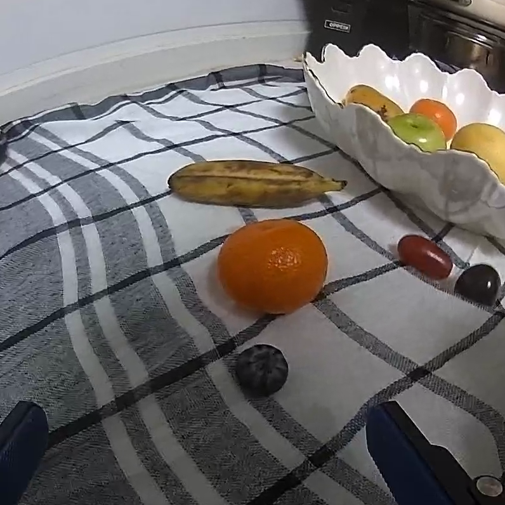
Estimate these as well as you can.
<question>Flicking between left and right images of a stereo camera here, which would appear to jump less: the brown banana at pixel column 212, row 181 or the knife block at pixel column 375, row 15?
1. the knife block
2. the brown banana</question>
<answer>1</answer>
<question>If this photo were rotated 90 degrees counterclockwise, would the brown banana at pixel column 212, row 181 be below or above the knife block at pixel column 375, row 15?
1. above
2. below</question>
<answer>2</answer>
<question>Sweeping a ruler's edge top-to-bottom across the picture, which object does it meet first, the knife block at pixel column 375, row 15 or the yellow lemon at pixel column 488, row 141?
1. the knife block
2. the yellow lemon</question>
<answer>1</answer>
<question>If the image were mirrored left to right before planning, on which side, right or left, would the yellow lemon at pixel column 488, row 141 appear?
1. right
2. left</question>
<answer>2</answer>
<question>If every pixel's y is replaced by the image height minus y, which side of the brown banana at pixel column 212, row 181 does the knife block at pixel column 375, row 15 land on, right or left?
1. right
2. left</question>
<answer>1</answer>
